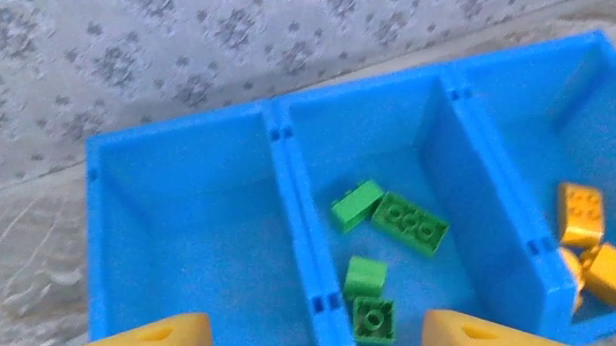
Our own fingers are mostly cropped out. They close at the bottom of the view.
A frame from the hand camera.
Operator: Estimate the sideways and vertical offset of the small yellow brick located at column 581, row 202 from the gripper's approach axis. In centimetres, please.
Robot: 25.1 cm right; 13.7 cm down
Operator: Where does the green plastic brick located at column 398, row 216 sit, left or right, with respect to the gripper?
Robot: right
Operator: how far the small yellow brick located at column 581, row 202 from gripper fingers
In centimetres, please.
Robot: 41.3 cm
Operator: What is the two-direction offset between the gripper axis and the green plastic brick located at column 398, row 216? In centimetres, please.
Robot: 7.9 cm right; 15.0 cm down
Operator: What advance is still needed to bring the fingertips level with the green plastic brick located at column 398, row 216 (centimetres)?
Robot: 29.2 cm
